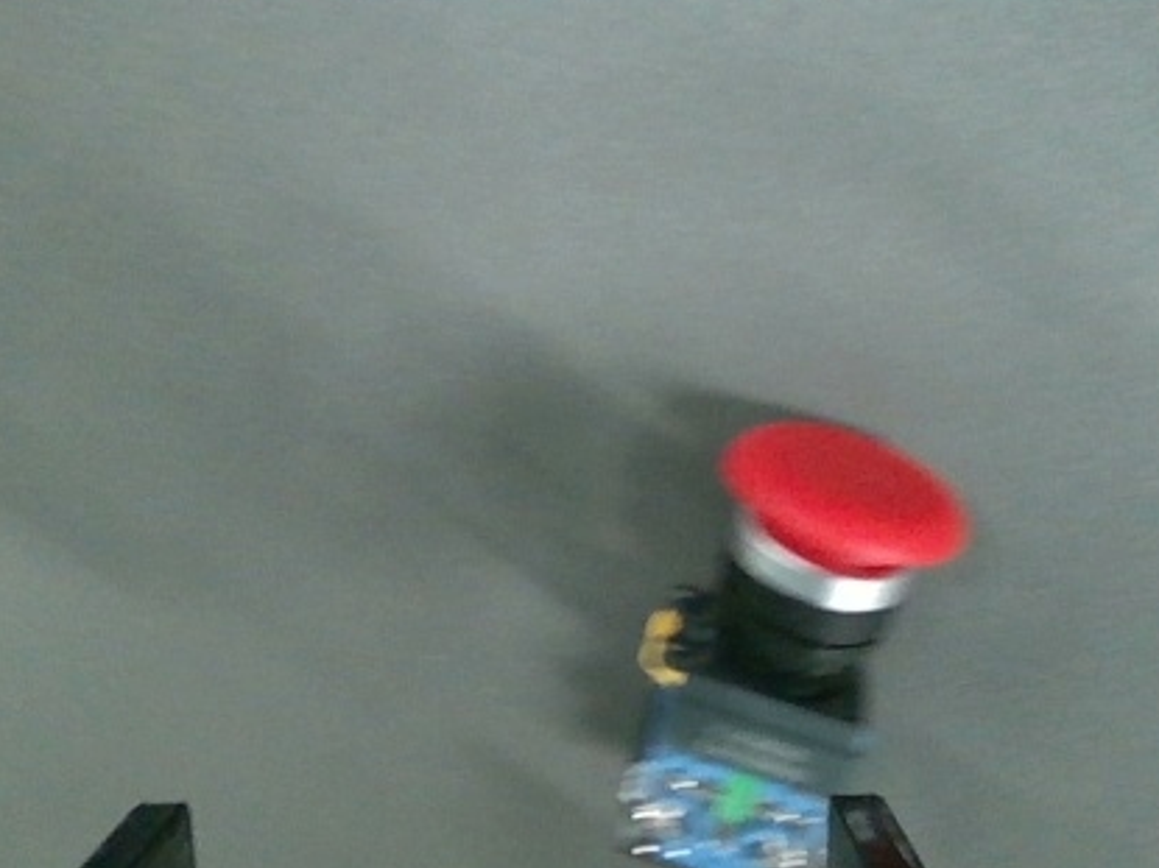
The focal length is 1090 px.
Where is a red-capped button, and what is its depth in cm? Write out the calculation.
Pixel: (833, 492)
Endpoints: (732, 444), (954, 555)
Span in pixels = √((954 − 732)² + (555 − 444)²) = 248 px
Real span ≈ 3.9 cm
Depth = focal length × real span / span in pixels = 1090 × 3.9 / 248 = 17.1 cm
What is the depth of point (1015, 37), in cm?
15.9
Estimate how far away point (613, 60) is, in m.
0.17
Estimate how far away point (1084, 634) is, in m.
0.19
